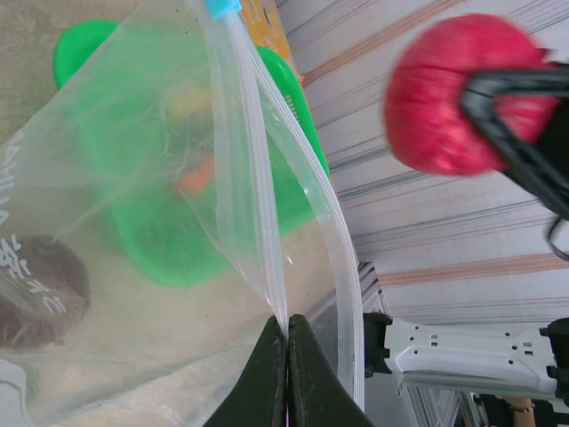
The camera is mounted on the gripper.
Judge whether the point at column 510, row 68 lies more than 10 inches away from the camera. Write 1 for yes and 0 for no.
0
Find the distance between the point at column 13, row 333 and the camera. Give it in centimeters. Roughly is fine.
29 centimeters.
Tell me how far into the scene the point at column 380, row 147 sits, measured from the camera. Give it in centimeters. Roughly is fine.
78 centimeters.
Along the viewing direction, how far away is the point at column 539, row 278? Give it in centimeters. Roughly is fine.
66 centimeters.
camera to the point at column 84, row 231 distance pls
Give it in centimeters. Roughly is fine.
33 centimeters.
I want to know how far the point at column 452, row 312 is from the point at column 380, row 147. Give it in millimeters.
405 millimeters.
